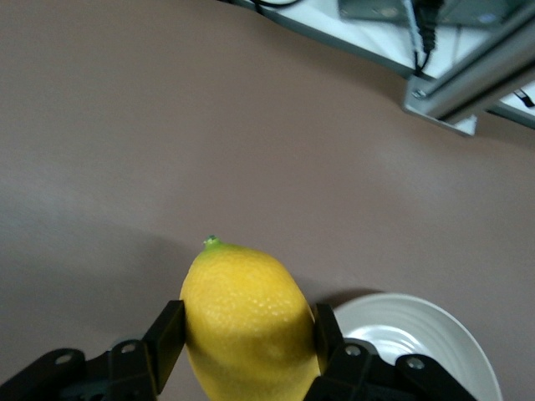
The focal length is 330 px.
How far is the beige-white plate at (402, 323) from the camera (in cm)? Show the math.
Actual size ≈ 13.8 cm
Opposite edges: (343, 304), (491, 366)
Size in the image = √((491 - 343)² + (366 - 304)²) = 160 px
Distance = focal length · actual size / size in the image = 330 · 13.8 / 160 = 28.5 cm
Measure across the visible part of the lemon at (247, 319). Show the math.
Actual size ≈ 5.6 cm
Opposite edges: (186, 326), (310, 312)
Size in the image = √((310 - 186)² + (326 - 312)²) = 125 px
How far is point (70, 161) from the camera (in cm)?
26.5
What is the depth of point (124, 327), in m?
0.250
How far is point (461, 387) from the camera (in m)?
0.095
